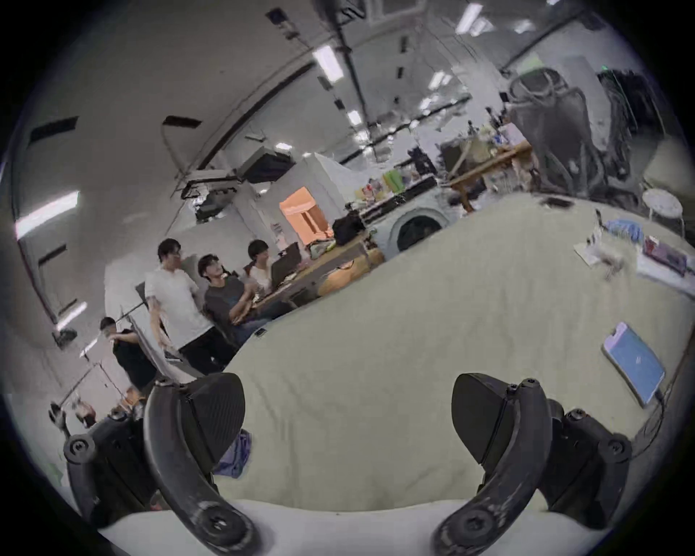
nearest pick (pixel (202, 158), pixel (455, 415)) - Pixel (455, 415).
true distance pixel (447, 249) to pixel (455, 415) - 0.822 metres.
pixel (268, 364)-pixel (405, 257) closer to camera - Pixel (268, 364).
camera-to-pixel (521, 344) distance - 0.273 metres.
